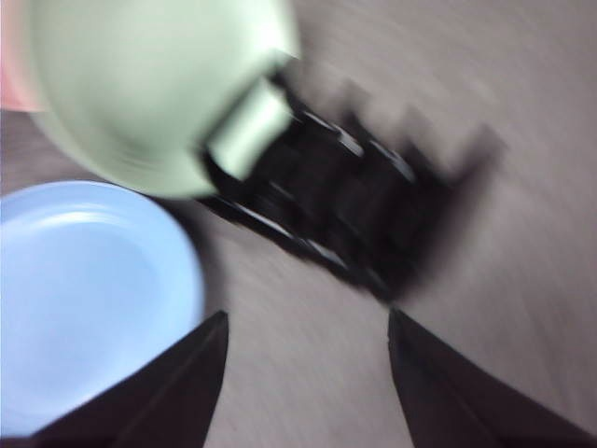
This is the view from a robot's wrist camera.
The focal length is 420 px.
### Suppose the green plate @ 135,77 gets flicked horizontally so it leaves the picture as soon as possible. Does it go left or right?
left

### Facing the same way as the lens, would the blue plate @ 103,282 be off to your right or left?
left

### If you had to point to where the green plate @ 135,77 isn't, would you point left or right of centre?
right

